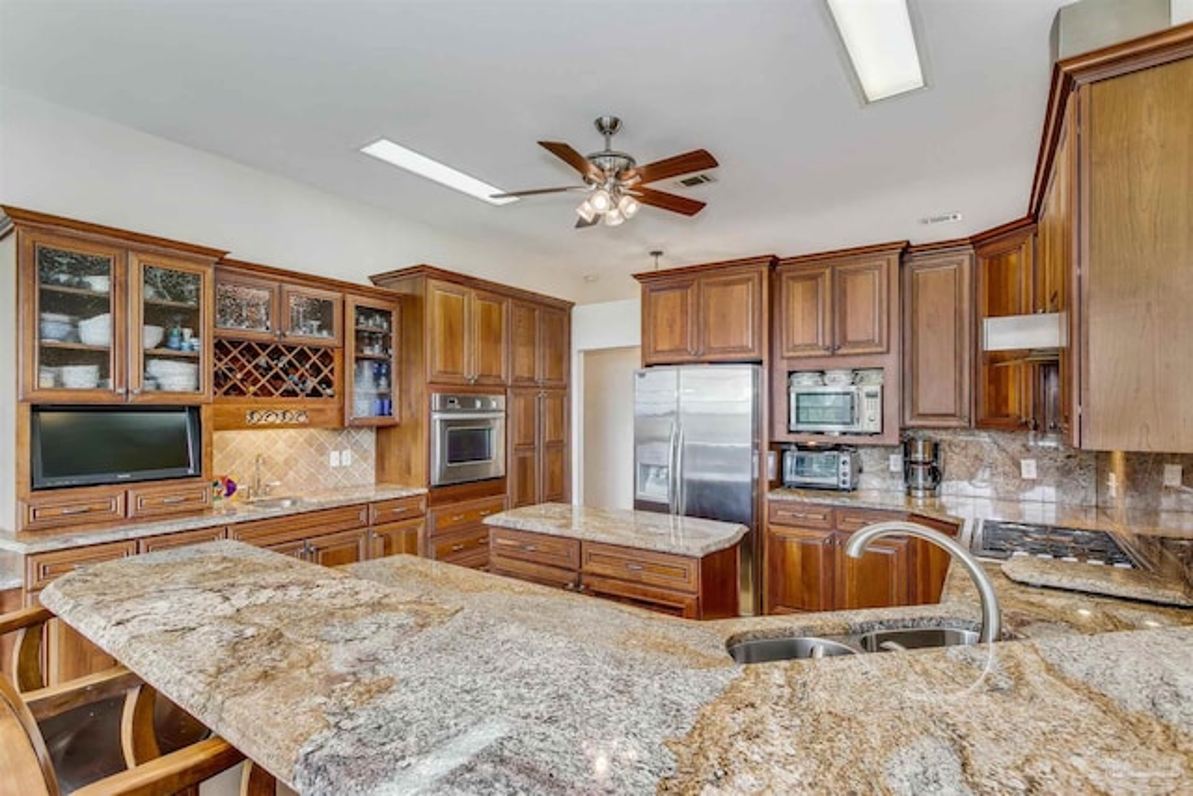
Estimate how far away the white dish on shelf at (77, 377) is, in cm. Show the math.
Edge pixels: (60, 376), (99, 376)
True size ≈ 18.3 cm
Size in the image = 99 - 60 = 39 px
Focal length ≈ 580 px
Distance = focal length · true size / size in the image = 580 · 18.3 / 39 = 272.2 cm
